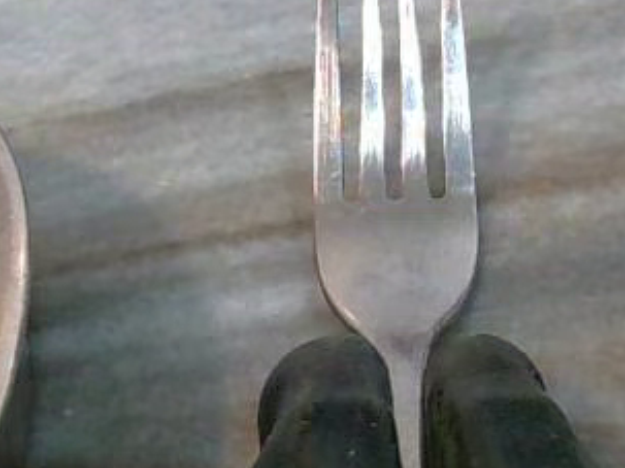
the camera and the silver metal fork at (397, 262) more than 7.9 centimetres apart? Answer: yes
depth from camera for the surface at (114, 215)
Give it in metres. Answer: 0.137
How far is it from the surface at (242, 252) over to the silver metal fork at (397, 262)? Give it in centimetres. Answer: 2.3
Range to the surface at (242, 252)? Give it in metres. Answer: 0.123
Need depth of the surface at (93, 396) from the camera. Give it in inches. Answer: 4.5
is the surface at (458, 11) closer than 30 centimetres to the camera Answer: yes
